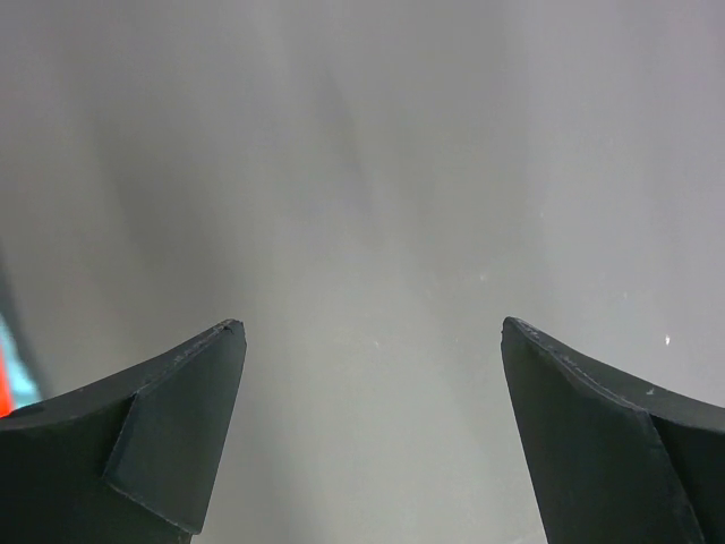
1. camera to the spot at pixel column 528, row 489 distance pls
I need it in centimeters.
Approximately 35.2cm.
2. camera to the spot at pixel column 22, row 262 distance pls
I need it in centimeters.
Approximately 25.8cm.
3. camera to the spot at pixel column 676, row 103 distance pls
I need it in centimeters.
Approximately 33.6cm.
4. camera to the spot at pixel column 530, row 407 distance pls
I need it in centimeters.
Approximately 12.1cm.
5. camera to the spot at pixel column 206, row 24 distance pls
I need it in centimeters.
Approximately 26.3cm.
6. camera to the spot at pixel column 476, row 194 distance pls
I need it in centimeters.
Approximately 31.1cm.
